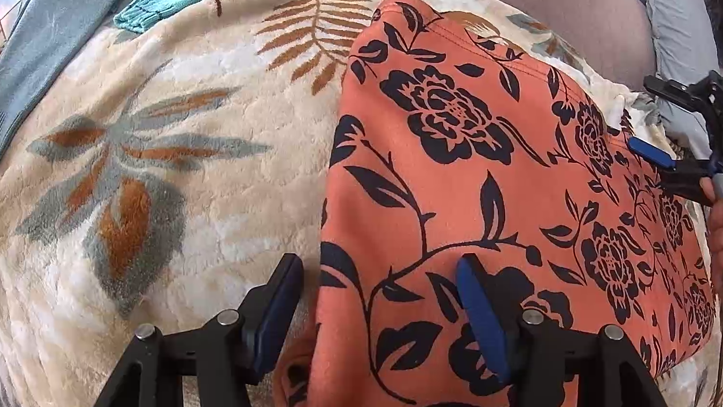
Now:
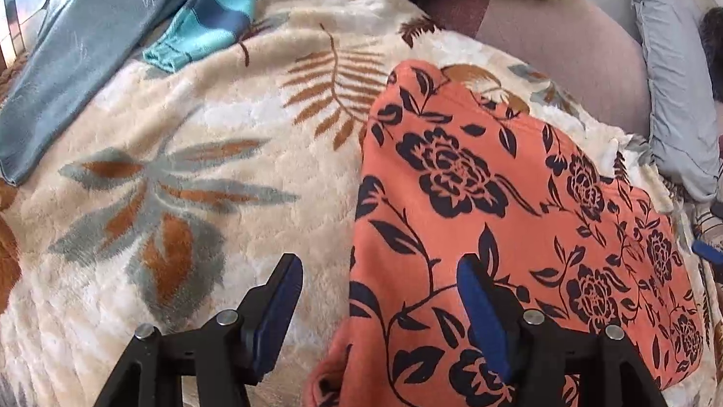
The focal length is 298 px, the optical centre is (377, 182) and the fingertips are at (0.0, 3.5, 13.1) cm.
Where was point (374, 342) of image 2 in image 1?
[352, 319]
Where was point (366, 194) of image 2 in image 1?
[343, 136]
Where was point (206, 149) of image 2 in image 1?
[171, 104]
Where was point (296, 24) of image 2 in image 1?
out of view
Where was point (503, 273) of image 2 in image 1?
[511, 230]
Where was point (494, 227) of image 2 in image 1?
[498, 176]
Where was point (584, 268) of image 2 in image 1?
[599, 227]
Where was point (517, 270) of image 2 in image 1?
[525, 227]
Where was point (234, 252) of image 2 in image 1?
[195, 214]
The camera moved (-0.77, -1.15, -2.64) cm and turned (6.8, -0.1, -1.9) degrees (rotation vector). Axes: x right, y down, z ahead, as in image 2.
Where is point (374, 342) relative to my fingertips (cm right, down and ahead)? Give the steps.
Same point in image 1: (352, 319)
Lens distortion: significant, but it mostly cancels in the depth
Without the rotation = (352, 319) rotated by (-6.8, 0.1, 1.9) degrees = (345, 364)
Shift in x = 345 - 374 = -29 px
Pixels from centre = 345 - 377 = -32 px
Depth = (focal length * move right - pixels from centre * move ahead) / shift = (298 * (-0.77) - (-32) * (-2.64)) / (-29) = (-229.46 - 84.48) / (-29) = -313.94 / (-29) = 10.8 cm
Right of the camera ≈ -0.1 cm
Down from the camera ≈ 6.5 cm
From the fingertips = (right, down, depth) - fingertips = (-0.1, 6.5, 10.8) - (0.0, 3.5, 13.1) = (-0.1, 3.0, -2.3) cm
Would closing now pinch that exact spot? no
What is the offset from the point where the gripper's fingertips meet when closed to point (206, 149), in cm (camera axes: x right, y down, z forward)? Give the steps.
Same point in image 1: (171, 104)
Lens distortion: too large to triangulate
Estimated depth ≈ 17.3 cm
Right of the camera ≈ -11.3 cm
Down from the camera ≈ -2.1 cm
From the fingertips = (right, down, depth) - fingertips = (-11.3, -2.1, 17.3) - (0.0, 3.5, 13.1) = (-11.3, -5.6, 4.2) cm
Would closing now pinch that exact spot? no
